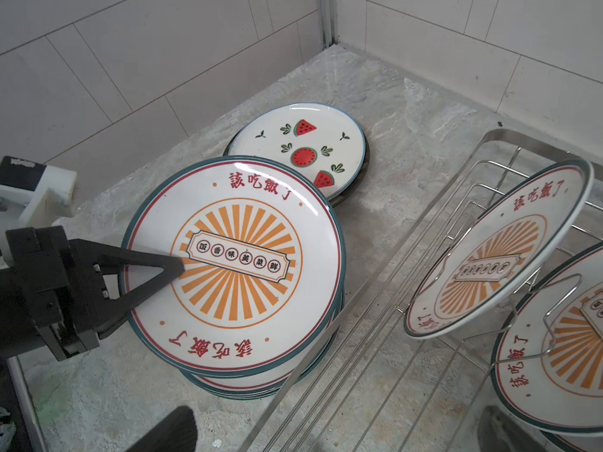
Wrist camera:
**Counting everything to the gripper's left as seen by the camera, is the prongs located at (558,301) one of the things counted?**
no

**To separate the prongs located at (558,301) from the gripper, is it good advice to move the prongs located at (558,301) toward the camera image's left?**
no

